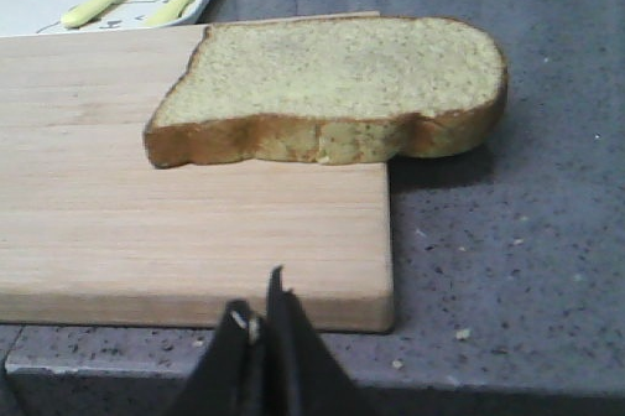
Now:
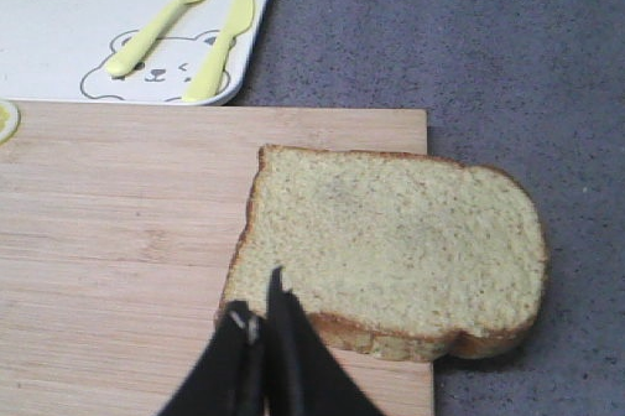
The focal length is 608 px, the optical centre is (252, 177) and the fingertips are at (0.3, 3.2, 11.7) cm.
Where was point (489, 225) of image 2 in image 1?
[442, 50]
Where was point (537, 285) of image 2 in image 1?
[495, 81]
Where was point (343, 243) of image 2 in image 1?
[288, 72]
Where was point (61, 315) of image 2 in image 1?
out of view
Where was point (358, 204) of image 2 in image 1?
[305, 49]
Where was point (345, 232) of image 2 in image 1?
[291, 65]
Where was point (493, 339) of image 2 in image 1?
[448, 117]
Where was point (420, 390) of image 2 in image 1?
[372, 182]
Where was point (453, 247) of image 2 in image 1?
[404, 64]
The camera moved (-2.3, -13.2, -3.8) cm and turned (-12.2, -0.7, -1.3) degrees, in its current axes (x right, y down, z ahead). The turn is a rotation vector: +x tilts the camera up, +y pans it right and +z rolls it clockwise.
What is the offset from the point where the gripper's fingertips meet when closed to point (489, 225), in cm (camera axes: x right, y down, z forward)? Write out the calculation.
Same point in image 1: (442, 50)
Lens distortion: small
Corrected for the turn = (442, 50) rotated by (12.2, 0.7, 1.3) degrees = (469, -90)
Parallax in y = -90 - 225 = -315 px
Pixels from centre = -90 - 177 = -267 px
Depth = (focal length * move down - pixels from centre * move ahead) / parallax = (608 * (-13.2) - (-267) * (-3.8)) / (-315) = (-8025.6 - 1014.6) / (-315) = -9040.2 / (-315) = 28.7 cm
Right of the camera = (x - centre x) * depth / focal length = (489 - 252) * 28.7 / 608 = 11.2 cm
Down from the camera = (y - centre y) * depth / focal length = (225 - 177) * 28.7 / 608 = 2.3 cm
Offset = (right, down, depth) - fingertips = (11.2, 2.3, 28.7) - (0.3, 3.2, 11.7) = (10.9, -0.9, 17.0) cm
Would closing now pinch that exact spot? no
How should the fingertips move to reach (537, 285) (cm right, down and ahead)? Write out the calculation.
Same point in image 1: (495, 81)
Lens distortion: small
Corrected for the turn = (495, 81) rotated by (12.2, 0.7, 1.3) degrees = (522, -53)
Parallax in y = -53 - 285 = -338 px
Pixels from centre = -53 - 177 = -230 px
Depth = (focal length * move down - pixels from centre * move ahead) / parallax = (608 * (-13.2) - (-230) * (-3.8)) / (-338) = (-8025.6 - 874) / (-338) = -8899.6 / (-338) = 26.3 cm
Right of the camera = (x - centre x) * depth / focal length = (537 - 252) * 26.3 / 608 = 12.3 cm
Down from the camera = (y - centre y) * depth / focal length = (285 - 177) * 26.3 / 608 = 4.7 cm
Offset = (right, down, depth) - fingertips = (12.3, 4.7, 26.3) - (0.3, 3.2, 11.7) = (12.0, 1.5, 14.6) cm
Would closing now pinch that exact spot? no
